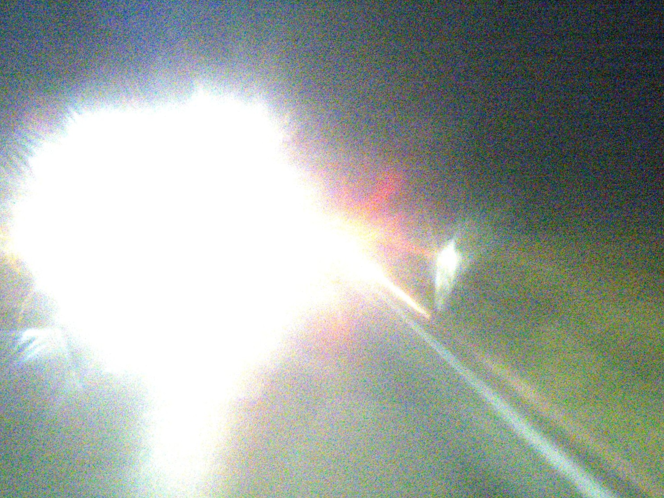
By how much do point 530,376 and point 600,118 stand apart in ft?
92.0

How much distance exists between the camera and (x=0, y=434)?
10.8 meters

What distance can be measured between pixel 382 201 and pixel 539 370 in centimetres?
1455

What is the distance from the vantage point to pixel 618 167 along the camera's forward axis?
36.0m

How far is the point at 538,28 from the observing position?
41.2m

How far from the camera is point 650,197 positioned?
105ft

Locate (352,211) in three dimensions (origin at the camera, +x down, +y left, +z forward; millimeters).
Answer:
(-695, -375, 28373)

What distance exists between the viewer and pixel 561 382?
12.5 m

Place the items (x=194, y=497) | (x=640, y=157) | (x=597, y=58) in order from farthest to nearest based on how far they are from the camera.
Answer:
(x=597, y=58) > (x=640, y=157) > (x=194, y=497)

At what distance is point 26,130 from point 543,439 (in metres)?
43.9

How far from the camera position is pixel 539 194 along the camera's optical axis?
45.0 m

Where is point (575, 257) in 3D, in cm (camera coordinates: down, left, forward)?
(15, -443, 2803)

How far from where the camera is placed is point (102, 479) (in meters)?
8.95

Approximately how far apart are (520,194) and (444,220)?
26.4 metres

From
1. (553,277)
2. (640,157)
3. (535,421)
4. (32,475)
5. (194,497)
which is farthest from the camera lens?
(640,157)

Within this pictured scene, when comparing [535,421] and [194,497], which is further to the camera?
[535,421]

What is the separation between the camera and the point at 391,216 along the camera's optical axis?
28.3 meters

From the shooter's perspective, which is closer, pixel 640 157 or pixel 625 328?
pixel 625 328

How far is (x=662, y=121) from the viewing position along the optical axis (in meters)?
36.4

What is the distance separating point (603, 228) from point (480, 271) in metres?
6.94

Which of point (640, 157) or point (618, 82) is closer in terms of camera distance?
point (640, 157)

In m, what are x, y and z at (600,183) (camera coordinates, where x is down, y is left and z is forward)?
(-1.55, -6.39, 36.72)

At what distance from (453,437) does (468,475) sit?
1.97 m
